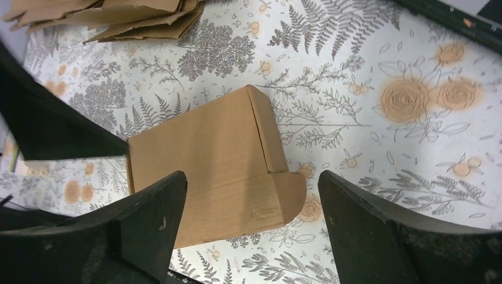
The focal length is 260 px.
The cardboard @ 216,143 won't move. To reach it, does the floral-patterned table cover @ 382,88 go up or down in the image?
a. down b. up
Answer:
a.
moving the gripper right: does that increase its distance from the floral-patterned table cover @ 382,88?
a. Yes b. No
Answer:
b.
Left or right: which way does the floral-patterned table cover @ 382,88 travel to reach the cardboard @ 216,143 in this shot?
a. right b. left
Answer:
b.
